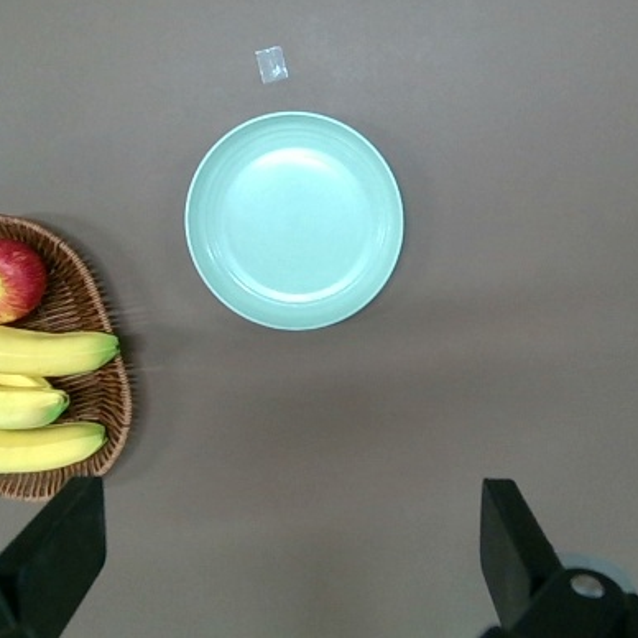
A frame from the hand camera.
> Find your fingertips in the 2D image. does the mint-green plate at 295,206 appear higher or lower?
higher
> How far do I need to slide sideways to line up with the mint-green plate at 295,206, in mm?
left: 28
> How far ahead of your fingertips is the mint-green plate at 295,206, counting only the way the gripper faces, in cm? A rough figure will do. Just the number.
43
